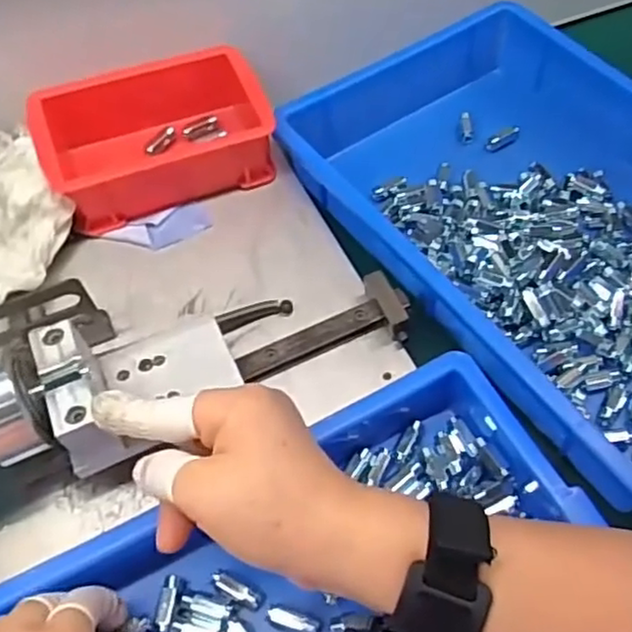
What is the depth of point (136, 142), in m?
0.447
